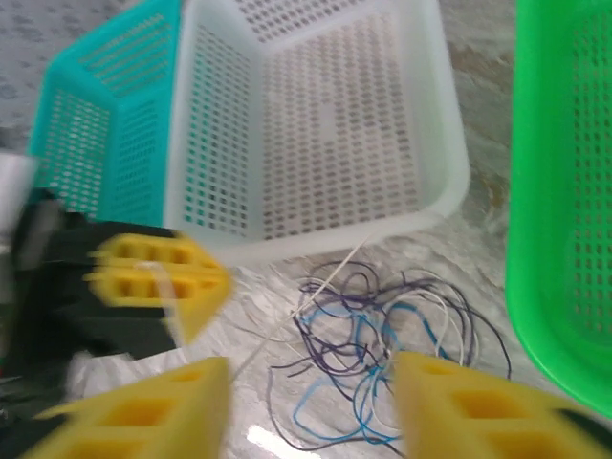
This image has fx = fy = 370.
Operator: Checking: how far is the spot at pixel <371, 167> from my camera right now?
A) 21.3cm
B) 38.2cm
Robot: B
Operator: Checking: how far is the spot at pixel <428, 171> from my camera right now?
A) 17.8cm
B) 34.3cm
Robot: B
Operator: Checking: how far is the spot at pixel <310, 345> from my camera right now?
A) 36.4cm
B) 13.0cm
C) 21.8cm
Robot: A
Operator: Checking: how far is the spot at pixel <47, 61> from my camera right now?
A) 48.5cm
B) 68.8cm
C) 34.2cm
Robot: B
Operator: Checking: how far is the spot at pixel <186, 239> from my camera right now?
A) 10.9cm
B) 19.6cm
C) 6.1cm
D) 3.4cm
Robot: B
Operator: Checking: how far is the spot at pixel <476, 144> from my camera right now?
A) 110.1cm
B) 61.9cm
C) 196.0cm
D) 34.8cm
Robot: D
